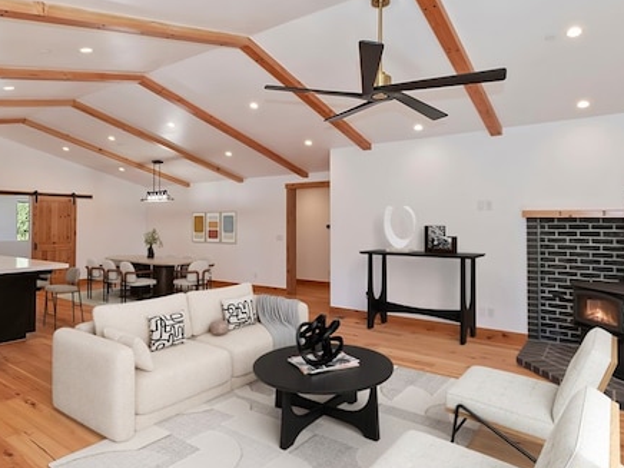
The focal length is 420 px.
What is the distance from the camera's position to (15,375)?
13.6ft

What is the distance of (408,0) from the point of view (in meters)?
3.34

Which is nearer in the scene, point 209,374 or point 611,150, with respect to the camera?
point 209,374

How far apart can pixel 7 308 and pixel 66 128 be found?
4.22 meters

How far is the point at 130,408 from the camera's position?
296 cm

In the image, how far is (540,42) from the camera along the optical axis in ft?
11.9

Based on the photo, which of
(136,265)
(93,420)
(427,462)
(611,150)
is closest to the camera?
(427,462)

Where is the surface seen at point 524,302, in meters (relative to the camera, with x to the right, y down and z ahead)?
(2.68, 0.86, 5.23)

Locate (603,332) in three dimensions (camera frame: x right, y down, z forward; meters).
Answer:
(1.81, 0.61, 2.57)

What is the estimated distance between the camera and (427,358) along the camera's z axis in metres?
4.69

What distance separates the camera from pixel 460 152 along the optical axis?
18.5 ft

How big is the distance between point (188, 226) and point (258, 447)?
8.89 metres

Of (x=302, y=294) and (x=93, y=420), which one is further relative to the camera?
(x=302, y=294)

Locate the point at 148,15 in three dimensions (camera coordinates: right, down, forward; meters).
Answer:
(-1.37, -1.84, 3.53)

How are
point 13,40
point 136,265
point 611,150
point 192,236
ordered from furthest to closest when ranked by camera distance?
point 192,236
point 136,265
point 611,150
point 13,40

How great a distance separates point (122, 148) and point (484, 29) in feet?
24.8

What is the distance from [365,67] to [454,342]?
3.81 metres

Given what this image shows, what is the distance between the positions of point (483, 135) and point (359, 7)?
2.74 meters

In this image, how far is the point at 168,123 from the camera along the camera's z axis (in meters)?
7.07

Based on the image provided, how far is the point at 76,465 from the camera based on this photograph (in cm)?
264

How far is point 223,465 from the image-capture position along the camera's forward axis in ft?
8.66

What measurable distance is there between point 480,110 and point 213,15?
120 inches
